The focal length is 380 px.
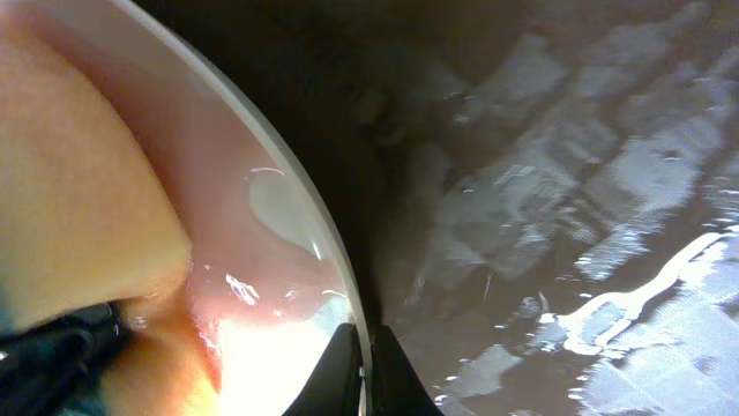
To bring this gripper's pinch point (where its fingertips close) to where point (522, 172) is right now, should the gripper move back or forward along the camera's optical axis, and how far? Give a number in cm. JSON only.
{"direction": "back", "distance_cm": 2.0}

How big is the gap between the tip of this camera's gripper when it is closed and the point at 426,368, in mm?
19

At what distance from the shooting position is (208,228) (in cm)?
9.6

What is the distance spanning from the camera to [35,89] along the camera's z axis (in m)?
0.08

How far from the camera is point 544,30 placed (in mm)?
64

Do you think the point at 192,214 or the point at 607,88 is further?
the point at 192,214

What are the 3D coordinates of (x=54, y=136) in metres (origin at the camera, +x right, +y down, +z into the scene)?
(-0.071, -0.016, 0.084)

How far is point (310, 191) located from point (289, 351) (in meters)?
0.05

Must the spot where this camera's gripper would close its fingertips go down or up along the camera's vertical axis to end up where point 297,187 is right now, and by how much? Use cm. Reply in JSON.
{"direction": "up", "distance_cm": 3.9}

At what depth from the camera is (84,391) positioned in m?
0.10

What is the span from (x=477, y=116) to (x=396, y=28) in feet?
0.07

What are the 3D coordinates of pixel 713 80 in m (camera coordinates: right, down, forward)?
(0.058, -0.021, 0.062)

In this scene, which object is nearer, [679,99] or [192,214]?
[679,99]

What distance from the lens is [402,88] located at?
0.07m

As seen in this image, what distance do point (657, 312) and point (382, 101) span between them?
75 mm

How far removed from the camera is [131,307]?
10.4 cm

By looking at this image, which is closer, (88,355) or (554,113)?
(554,113)

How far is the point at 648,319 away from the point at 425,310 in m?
0.05

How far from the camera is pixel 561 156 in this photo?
0.07 m

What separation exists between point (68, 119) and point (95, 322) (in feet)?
0.17

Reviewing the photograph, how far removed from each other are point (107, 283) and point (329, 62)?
7.5cm

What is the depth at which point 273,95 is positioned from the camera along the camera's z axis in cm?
7.9

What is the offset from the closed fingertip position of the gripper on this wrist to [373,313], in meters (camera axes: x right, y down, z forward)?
(0.002, -0.007, 0.002)

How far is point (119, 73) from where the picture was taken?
0.09 meters

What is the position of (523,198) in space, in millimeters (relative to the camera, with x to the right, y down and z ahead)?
(32, -2, 77)
